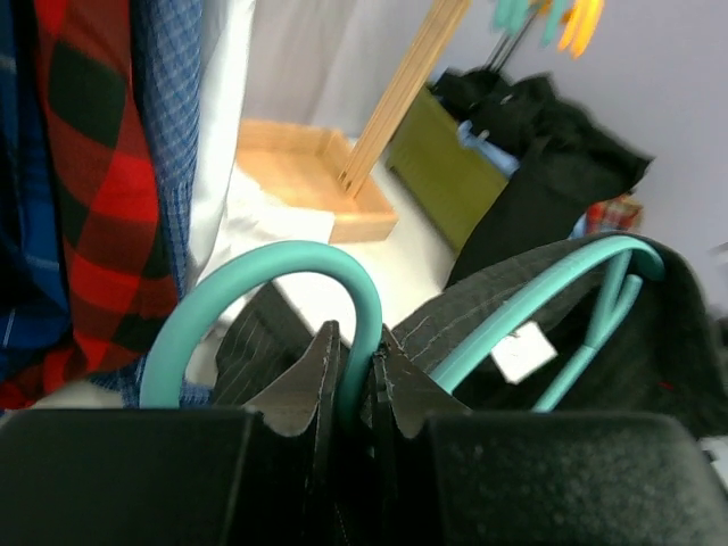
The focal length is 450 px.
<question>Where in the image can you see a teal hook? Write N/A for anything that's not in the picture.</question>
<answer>(274,267)</answer>
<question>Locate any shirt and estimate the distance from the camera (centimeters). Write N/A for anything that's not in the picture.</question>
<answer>(455,317), 17.6 cm</answer>
